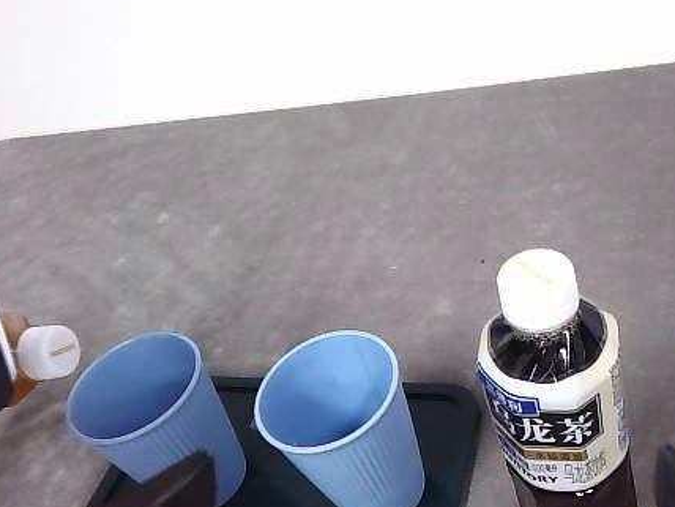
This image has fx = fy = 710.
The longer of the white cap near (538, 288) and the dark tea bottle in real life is the dark tea bottle.
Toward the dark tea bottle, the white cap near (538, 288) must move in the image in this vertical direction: down.
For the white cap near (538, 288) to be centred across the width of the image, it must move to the left.
